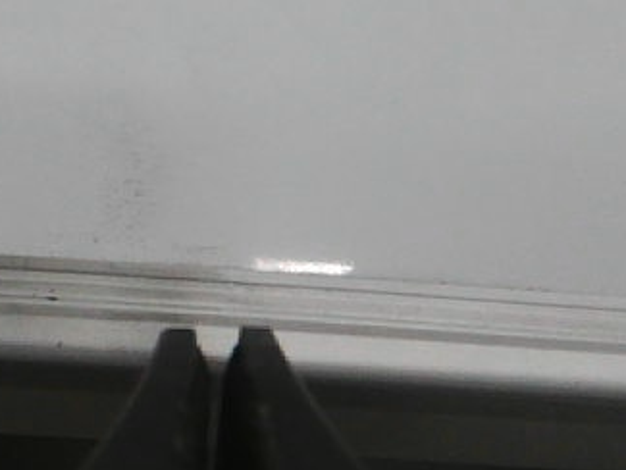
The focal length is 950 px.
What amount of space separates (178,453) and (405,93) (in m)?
0.123

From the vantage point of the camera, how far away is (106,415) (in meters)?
0.157

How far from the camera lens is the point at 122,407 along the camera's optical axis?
15.7cm

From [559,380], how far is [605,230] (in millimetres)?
43

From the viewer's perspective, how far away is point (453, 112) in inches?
7.69

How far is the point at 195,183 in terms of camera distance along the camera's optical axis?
0.617 ft

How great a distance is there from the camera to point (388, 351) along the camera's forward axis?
0.163m

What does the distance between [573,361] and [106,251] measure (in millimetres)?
87

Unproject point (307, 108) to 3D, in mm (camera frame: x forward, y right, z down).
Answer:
(191, -1, -25)

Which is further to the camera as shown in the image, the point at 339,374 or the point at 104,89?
the point at 104,89

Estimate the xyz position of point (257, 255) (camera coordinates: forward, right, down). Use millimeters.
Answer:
(190, -11, 4)

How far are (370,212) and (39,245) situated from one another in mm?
66

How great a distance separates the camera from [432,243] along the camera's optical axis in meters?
0.194

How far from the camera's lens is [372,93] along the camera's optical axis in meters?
0.193

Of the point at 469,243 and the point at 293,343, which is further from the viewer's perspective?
the point at 469,243

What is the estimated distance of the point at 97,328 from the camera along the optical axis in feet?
0.494

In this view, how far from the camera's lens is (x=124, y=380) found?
0.500 feet

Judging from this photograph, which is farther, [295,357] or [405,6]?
[405,6]

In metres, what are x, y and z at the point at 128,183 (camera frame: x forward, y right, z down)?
(0.186, -0.037, -0.010)

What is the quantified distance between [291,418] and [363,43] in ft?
0.382

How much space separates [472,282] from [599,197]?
0.032 meters
